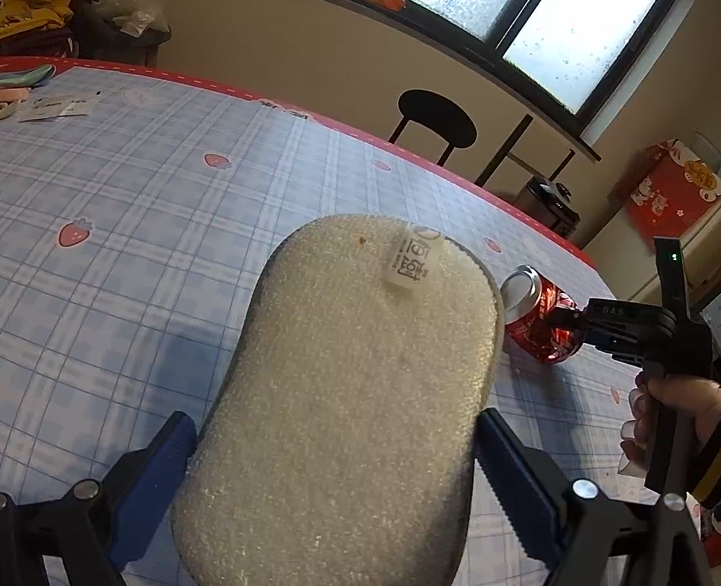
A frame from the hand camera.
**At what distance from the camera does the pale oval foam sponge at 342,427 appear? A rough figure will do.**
Approximately 9 cm

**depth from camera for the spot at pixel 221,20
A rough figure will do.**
Approximately 83 cm

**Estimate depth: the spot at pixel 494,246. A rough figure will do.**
Approximately 46 cm

